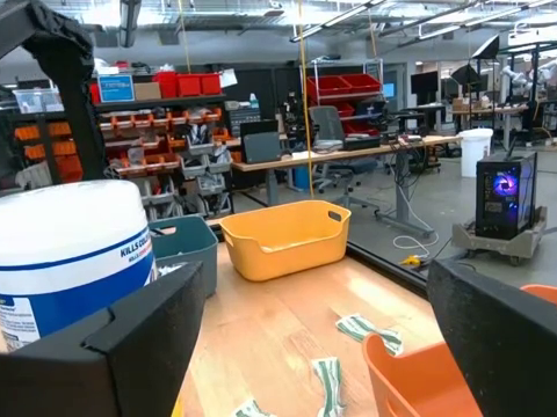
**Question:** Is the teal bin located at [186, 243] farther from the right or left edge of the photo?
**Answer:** Right

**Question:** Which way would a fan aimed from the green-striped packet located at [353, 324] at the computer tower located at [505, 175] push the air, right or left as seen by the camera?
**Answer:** Right

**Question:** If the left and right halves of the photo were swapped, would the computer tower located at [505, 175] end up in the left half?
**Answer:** Yes

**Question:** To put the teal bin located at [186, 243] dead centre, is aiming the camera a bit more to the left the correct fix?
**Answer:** Yes

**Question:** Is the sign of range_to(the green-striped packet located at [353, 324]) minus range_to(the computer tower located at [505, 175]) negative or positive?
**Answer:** Negative

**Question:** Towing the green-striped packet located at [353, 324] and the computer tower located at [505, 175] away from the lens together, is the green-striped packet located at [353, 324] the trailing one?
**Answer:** Yes

